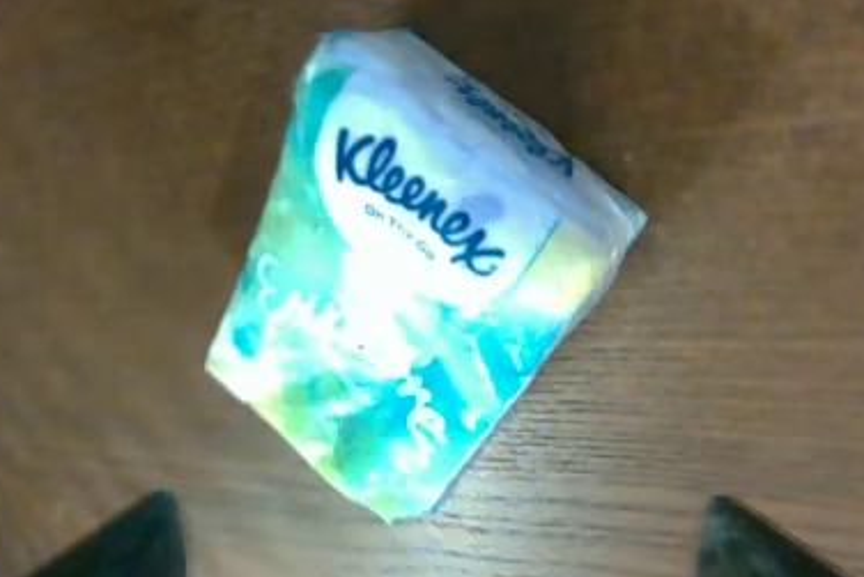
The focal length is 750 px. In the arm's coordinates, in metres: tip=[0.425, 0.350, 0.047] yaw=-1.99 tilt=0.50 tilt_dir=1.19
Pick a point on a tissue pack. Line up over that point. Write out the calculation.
Tissue pack: at (446, 235)
Spot straight below the gripper: (579, 338)
Error right in the image: about -0.013 m
Error up in the image: about 0.028 m
Image right, in the arm's axes = (cos(yaw), sin(yaw)) = (cos(-1.99), sin(-1.99)) = (-0.407, -0.913)
Image up, in the arm's axes = (-sin(yaw), cos(yaw)) = (0.913, -0.407)
Move = error right * image right + error up * image up = -0.013 * (-0.407, -0.913) + 0.028 * (0.913, -0.407) = (0.031, 0.000) m
New position = tip + move = (0.425, 0.350) + (0.031, 0.000) = (0.456, 0.350) m
Length of the move = sqrt(0.031^2 + 0.000^2) = 0.031 m
Lined up before moving (within 0.02 m)? 0.031 >= 0.02, so no
